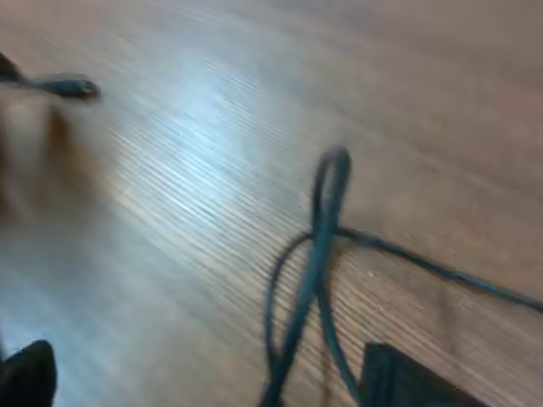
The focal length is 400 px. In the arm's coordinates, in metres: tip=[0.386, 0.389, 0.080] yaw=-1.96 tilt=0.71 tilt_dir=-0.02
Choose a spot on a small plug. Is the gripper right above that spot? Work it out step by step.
Small plug: at (65, 85)
Spot straight below the gripper: (275, 337)
Offset right in the image: about -0.125 m
Offset up in the image: about 0.145 m
Image right, in the arm's axes = (cos(yaw), sin(yaw)) = (cos(-1.96), sin(-1.96)) = (-0.379, -0.925)
Image up, in the arm's axes = (-sin(yaw), cos(yaw)) = (0.925, -0.379)
Move = offset right * image right + offset up * image up = -0.125 * (-0.379, -0.925) + 0.145 * (0.925, -0.379) = (0.181, 0.061) m
Goal = tip + move = (0.386, 0.389) + (0.181, 0.061) = (0.567, 0.450) m
Distance to move = sqrt(0.181^2 + 0.061^2) = 0.191 m
Lined up (within 0.02 m)? 0.191 >= 0.02, so no
